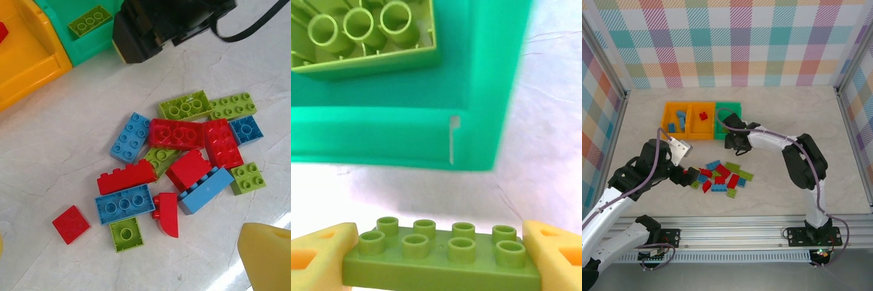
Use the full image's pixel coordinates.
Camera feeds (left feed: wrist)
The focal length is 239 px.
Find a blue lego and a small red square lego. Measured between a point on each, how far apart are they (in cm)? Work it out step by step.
Blue lego: pixel (125, 204), depth ≈ 27.5 cm
Small red square lego: pixel (71, 223), depth ≈ 26.8 cm
Difference across the image ≈ 6.5 cm
Depth difference = 27.5 − 26.8 = 0.7 cm
Total distance = √(difference across the image² + depth difference²) = √(6.5² + 0.7²) = 6.5 cm
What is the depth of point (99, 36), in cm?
32.5
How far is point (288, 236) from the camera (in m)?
0.076
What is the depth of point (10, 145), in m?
0.320
